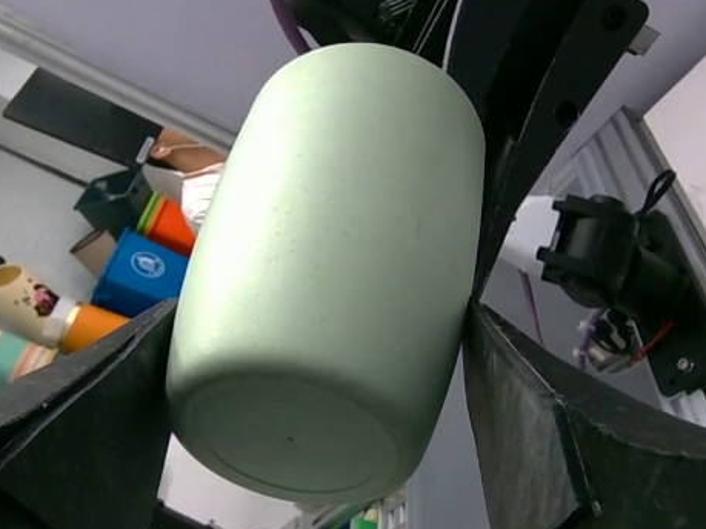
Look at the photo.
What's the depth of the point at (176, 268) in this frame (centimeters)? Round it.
304 cm

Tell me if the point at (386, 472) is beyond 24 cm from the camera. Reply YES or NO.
NO

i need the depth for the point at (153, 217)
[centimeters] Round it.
314 cm

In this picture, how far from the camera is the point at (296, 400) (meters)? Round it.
0.11 m

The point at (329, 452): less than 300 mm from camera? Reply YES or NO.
YES

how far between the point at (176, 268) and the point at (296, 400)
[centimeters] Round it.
306 cm

